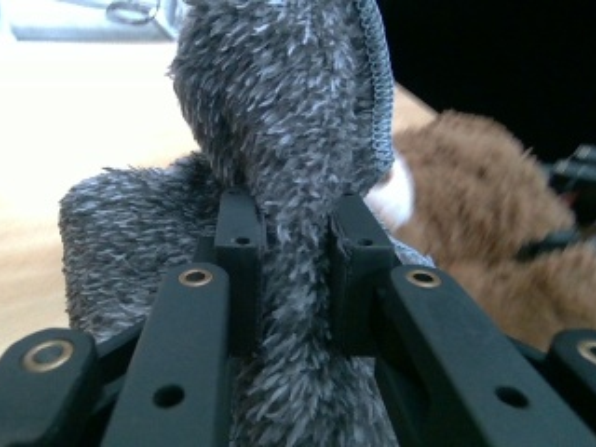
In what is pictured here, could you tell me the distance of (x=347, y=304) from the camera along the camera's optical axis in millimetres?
88

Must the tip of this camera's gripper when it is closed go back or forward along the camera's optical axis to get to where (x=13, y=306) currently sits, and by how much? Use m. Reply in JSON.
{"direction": "forward", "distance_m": 0.091}

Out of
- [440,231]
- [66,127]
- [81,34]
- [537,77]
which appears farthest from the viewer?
[81,34]

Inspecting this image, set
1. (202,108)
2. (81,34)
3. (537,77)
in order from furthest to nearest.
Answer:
1. (81,34)
2. (537,77)
3. (202,108)

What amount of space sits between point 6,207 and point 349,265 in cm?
25.2

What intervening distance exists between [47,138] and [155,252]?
0.233m

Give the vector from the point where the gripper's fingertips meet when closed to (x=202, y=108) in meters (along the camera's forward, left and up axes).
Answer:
(0.000, 0.027, 0.034)

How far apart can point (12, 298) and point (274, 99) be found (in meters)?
0.196

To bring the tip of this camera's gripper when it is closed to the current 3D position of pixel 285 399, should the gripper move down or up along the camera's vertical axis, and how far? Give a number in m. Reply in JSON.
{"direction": "down", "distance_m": 0.035}

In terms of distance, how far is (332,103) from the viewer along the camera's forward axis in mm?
105

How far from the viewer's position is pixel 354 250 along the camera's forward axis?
0.085m

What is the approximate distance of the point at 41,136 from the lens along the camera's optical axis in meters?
0.294

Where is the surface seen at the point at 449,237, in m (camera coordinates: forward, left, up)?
(0.249, -0.089, -0.008)

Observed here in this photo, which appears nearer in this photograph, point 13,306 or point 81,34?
point 13,306

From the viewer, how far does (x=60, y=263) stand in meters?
0.229

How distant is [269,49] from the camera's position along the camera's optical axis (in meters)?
0.102

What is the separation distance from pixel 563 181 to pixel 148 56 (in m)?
0.411

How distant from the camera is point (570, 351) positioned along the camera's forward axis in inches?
2.54

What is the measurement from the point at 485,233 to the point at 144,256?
0.656 ft

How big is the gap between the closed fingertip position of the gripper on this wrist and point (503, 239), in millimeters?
181

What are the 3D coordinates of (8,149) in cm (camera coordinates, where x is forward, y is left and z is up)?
(27.4, 21.0, 5.4)

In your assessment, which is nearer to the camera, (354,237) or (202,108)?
(354,237)

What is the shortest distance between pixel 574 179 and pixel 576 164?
16mm

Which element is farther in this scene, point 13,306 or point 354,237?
point 13,306

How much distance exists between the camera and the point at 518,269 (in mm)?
237

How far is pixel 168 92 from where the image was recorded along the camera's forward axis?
15.77 inches

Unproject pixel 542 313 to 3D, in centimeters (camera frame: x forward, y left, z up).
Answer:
(22.3, -12.8, -4.7)
